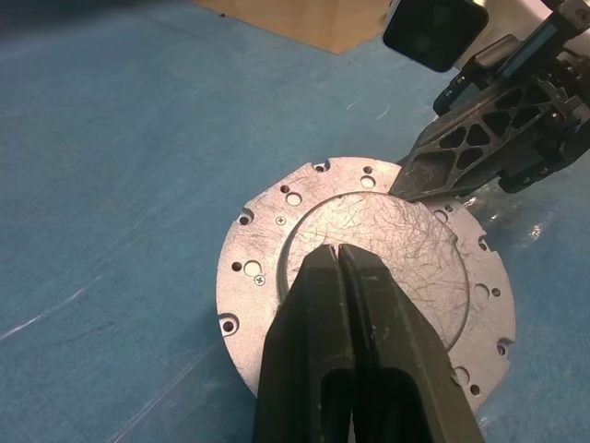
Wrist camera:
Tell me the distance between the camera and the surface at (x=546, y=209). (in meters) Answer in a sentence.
I'd say 0.198 metres.
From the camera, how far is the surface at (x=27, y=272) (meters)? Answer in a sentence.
It's 0.144 metres away.
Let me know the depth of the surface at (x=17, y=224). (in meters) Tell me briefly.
About 0.160 metres.
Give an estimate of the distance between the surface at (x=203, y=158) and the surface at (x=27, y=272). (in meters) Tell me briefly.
approx 0.101 metres
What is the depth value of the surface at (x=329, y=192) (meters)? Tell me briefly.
Around 0.125 metres.
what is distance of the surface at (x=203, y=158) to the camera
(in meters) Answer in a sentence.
I'd say 0.205 metres.
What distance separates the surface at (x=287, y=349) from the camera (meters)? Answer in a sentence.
That's 0.063 metres.
